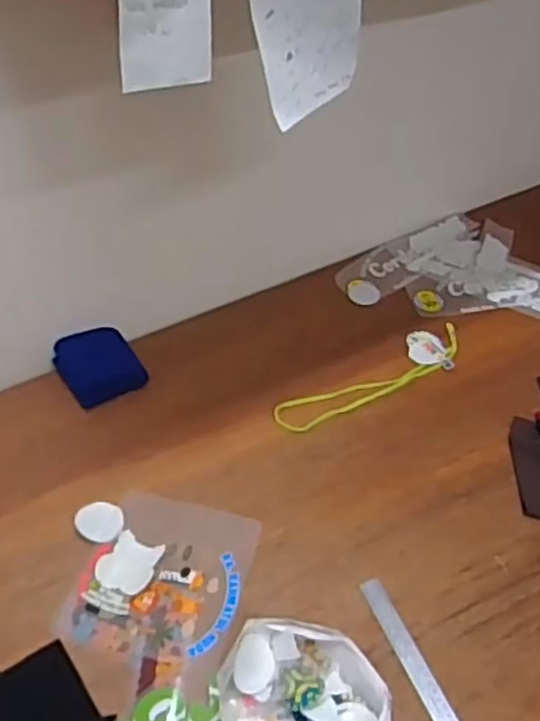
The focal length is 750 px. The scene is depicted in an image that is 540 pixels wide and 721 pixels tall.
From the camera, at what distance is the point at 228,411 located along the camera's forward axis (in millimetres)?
1117

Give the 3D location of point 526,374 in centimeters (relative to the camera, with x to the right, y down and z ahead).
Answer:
(40.7, 2.4, 118.5)

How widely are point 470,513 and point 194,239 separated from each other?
599mm

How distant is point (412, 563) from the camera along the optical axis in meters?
0.939

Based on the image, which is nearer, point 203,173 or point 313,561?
point 313,561

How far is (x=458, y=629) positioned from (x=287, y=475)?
1.000 ft

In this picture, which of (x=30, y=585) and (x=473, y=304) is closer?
(x=30, y=585)

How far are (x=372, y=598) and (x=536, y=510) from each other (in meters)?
0.265

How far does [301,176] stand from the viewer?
128.3cm

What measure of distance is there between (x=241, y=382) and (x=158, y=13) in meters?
0.634

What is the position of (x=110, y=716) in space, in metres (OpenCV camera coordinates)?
(-0.171, 0.384, 0.795)

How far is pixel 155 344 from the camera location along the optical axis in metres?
1.210

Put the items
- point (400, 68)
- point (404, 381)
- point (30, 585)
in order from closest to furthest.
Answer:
point (30, 585) → point (404, 381) → point (400, 68)

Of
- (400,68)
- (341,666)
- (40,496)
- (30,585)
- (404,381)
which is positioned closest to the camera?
(341,666)

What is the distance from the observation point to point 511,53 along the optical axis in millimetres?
1374

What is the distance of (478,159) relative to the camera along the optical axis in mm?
1459

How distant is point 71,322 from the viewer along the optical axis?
1.175 metres

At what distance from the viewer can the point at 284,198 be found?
1.282 metres

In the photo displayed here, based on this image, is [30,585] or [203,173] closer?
[30,585]

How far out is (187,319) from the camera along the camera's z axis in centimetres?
127.0

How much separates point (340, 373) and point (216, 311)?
0.252m

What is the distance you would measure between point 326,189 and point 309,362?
32.7 centimetres

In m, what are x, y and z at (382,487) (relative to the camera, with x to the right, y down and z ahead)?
(0.156, 0.178, 1.028)
